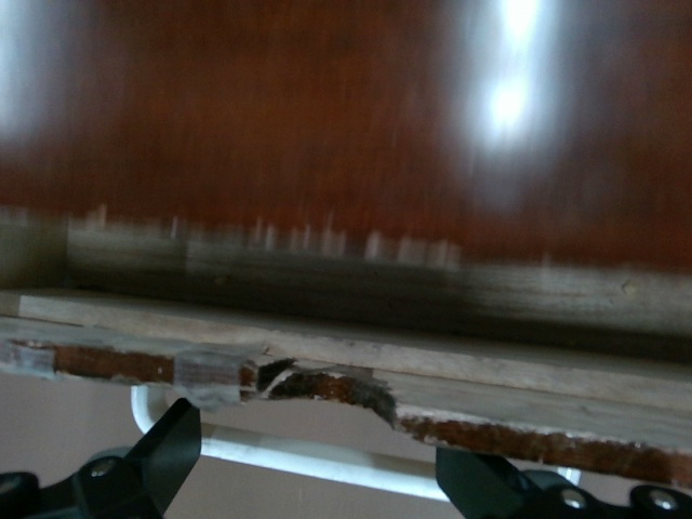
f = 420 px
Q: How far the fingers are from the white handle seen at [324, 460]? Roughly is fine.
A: around 2 cm
